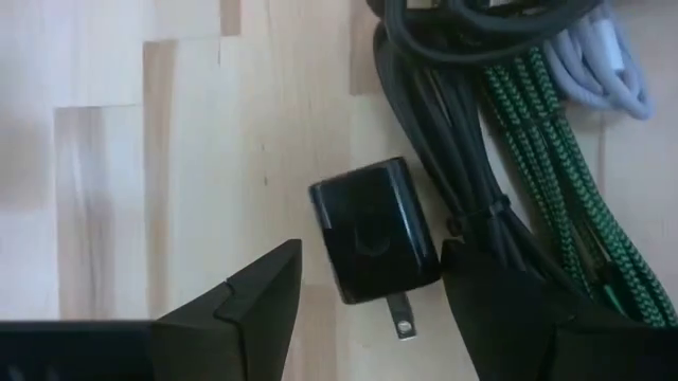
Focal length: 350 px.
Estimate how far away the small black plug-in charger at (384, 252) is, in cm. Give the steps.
True size ≈ 3.0 cm
Edges: (333, 268), (430, 238)
Size in pixels = √((430 − 333)² + (268 − 238)²) = 102 px
Depth = focal length × true size ÷ size in pixels = 350 × 3.0 ÷ 102 = 10.3 cm
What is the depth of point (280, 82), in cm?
13.5
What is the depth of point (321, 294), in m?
0.13
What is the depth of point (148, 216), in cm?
14.3
